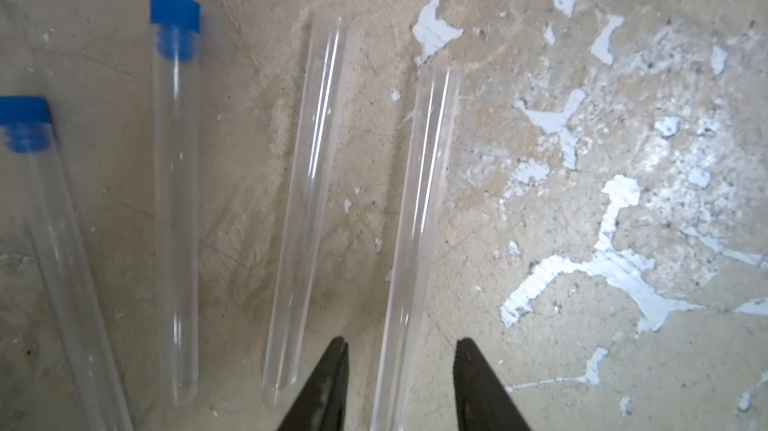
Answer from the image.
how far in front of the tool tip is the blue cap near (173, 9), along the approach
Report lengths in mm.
Roughly 68 mm ahead of the tips.

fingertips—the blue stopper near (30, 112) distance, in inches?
approx 6.9 in

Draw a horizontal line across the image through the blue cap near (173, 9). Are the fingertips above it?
No.

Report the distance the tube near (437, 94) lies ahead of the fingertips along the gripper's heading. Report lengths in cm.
About 6.2 cm.

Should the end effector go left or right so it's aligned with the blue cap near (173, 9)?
It's left for the blue cap near (173, 9).

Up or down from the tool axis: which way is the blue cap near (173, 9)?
Shift up.

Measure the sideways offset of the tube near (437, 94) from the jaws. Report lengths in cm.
About 1.3 cm right, I think.

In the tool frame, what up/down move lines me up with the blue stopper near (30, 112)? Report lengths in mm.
The gripper should go 51 mm up.

